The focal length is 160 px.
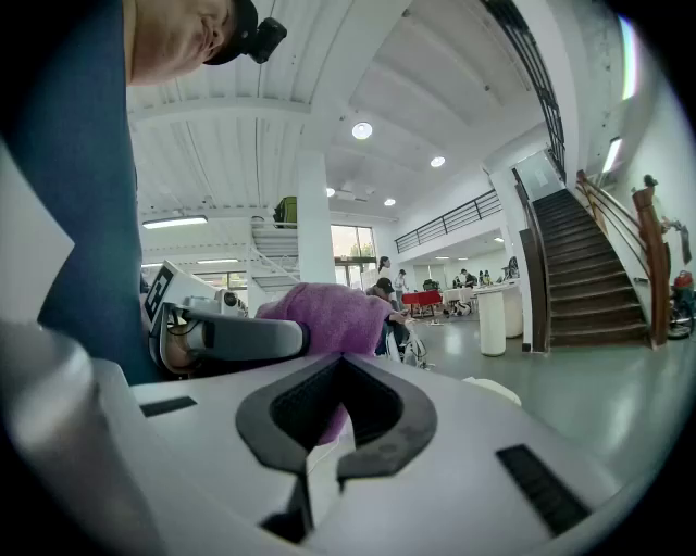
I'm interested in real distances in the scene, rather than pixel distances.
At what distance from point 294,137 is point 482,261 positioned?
7908 millimetres

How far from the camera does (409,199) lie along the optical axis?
22.576 ft

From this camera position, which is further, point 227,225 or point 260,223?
point 227,225

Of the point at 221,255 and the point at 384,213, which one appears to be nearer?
the point at 221,255

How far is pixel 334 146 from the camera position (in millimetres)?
4226

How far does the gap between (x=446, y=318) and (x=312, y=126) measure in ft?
14.570

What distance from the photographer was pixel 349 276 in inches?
301.99

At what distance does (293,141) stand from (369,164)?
4.516 meters

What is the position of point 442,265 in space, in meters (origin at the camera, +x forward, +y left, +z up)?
(7.761, -4.991, 0.462)

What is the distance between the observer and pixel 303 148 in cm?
143.8

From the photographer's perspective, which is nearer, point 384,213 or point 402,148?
point 402,148

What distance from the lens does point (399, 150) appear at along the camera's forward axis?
443.7cm

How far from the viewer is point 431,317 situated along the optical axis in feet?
13.388

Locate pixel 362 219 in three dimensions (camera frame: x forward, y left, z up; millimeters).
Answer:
(8006, -868, 2755)

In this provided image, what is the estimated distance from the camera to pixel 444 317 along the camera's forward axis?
376.3 centimetres

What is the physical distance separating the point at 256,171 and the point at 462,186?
6694mm

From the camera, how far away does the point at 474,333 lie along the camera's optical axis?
2.163 metres
